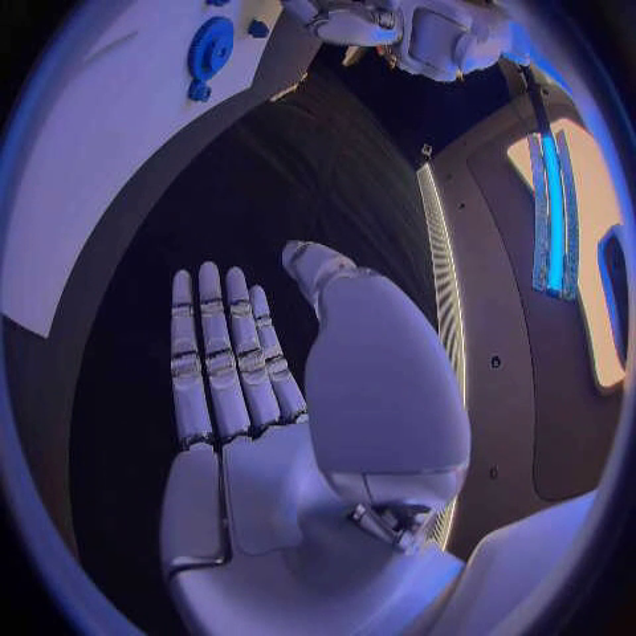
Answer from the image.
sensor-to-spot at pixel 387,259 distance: 1.05 m.
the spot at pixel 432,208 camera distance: 1.72 m.
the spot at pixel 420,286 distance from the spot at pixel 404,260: 0.23 m.
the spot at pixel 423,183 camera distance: 1.90 m.
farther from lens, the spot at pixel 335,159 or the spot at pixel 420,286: The spot at pixel 420,286.
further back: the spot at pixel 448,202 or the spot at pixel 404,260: The spot at pixel 448,202.
